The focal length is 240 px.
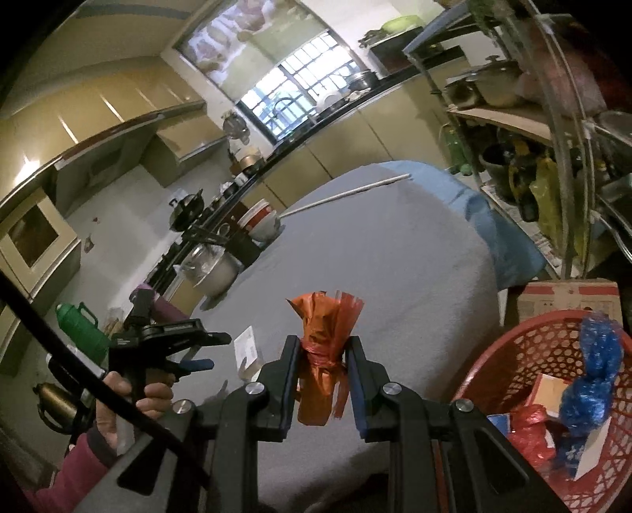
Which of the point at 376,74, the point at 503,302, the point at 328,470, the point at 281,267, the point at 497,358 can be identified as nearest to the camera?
the point at 328,470

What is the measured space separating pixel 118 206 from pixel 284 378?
6.020ft

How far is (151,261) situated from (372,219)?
4.956ft

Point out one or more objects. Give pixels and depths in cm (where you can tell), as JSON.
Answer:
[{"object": "red mesh basket", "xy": [509, 355]}, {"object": "cardboard box", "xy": [569, 299]}, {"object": "knotted orange plastic bag", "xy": [322, 355], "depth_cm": 10.8}]

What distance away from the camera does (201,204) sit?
138.7cm

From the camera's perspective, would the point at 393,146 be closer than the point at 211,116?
Yes

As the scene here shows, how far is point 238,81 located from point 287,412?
8.371 ft

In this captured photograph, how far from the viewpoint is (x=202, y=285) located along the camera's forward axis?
67.8 cm

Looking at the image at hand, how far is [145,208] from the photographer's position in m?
1.373

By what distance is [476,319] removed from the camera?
0.642ft

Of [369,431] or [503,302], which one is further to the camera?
[503,302]

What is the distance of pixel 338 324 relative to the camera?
0.108 metres

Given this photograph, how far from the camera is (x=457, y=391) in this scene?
193 millimetres

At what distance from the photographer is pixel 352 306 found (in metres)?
0.111

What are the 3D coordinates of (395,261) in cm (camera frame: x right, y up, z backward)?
(9.8, 2.1, -30.5)

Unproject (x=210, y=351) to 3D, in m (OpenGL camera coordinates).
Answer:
(-0.255, -0.169, -0.507)

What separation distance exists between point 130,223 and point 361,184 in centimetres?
155.0

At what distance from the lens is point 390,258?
0.316m
